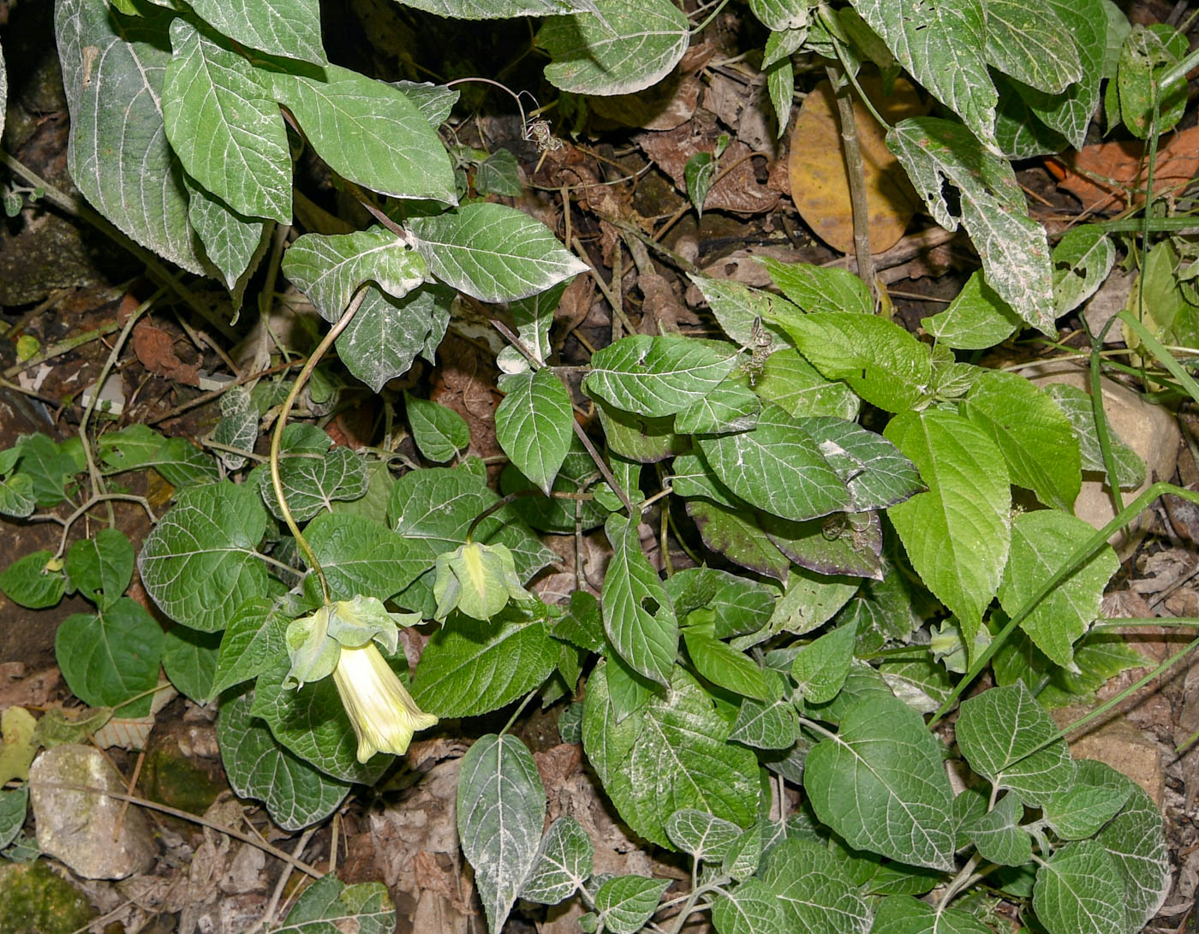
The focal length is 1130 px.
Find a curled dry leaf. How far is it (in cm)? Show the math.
Location: (830, 167)
Endpoints: (850, 251), (863, 77)
Size in the image = √((863 - 850)² + (251 - 77)²) = 174 px
True size ≈ 6.5 cm
Depth = focal length · true size / size in the image = 1130 · 6.5 / 174 = 42.2 cm
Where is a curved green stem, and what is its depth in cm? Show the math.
Location: (278, 437)
Endpoints: (326, 605), (360, 289)
Size in the image = √((360 - 326)² + (605 - 289)²) = 318 px
True size ≈ 8.7 cm
Depth = focal length · true size / size in the image = 1130 · 8.7 / 318 = 30.9 cm
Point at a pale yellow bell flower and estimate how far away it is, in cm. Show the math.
Location: (377, 703)
Endpoints: (343, 645), (403, 753)
Size in the image = √((403 - 343)² + (753 - 645)²) = 124 px
True size ≈ 3.2 cm
Depth = focal length · true size / size in the image = 1130 · 3.2 / 124 = 29.2 cm
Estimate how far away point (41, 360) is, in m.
0.479
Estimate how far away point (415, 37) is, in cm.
42.6
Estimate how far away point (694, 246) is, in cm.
44.6
